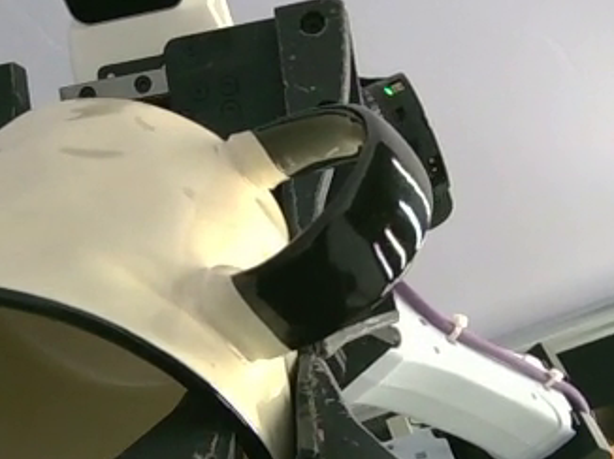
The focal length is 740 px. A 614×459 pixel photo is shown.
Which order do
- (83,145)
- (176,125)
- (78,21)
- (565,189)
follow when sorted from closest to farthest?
(83,145), (176,125), (78,21), (565,189)

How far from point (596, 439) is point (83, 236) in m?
0.44

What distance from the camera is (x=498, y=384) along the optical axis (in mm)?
438

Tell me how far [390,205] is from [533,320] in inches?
32.43

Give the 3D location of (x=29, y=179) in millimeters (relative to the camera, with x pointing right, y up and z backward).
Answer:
(-45, 8, -117)

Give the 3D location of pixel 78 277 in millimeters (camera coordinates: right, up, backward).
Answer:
(-31, -6, -97)

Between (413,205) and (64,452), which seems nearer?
(413,205)

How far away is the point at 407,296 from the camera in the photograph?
42.3 cm

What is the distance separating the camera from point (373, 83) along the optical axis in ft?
1.09

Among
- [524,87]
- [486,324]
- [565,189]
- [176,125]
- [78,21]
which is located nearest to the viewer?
[176,125]

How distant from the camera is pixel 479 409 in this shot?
436 mm

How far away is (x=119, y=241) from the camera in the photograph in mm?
108

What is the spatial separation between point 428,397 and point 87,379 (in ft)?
0.91

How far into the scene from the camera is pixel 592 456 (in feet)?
1.52

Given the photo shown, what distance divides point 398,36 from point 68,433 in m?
0.57

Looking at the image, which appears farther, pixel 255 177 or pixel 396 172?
pixel 255 177

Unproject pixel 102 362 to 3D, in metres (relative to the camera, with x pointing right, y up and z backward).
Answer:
(-0.050, -0.033, -0.177)

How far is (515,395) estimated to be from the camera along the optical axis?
44.5 cm

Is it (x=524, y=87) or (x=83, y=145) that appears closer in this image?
(x=83, y=145)

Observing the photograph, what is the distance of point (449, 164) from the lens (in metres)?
0.75

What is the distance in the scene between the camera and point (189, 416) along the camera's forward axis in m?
0.10

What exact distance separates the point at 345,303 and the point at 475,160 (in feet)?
2.20

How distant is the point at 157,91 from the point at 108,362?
0.314ft
